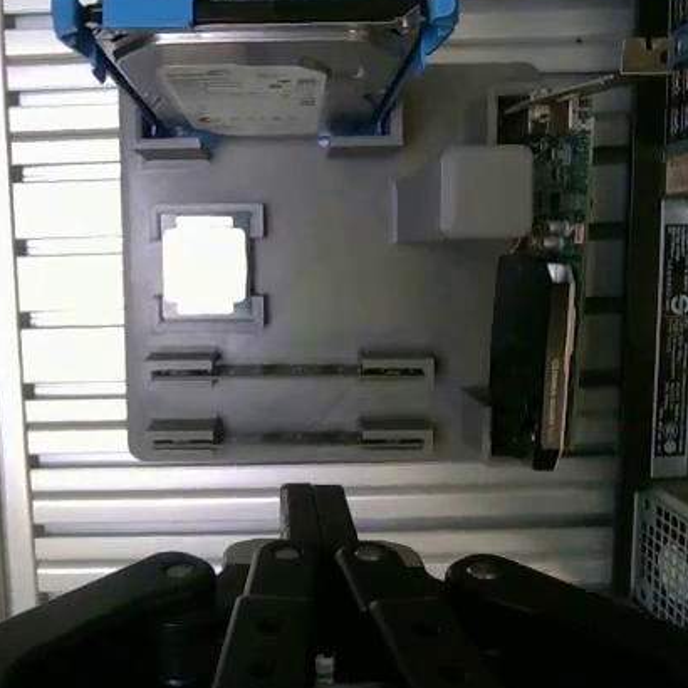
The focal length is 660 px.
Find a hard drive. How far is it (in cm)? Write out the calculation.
Pixel: (242, 54)
Edge pixels: (81, 52), (432, 52)
Size in the image = 432 - 81 = 351 px
Real size ≈ 11.2 cm
Distance = focal length * real size / size in the image = 660 * 11.2 / 351 = 21.1 cm
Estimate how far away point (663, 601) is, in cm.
32.8
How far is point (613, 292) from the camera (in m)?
0.35
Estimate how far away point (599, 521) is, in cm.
36.2
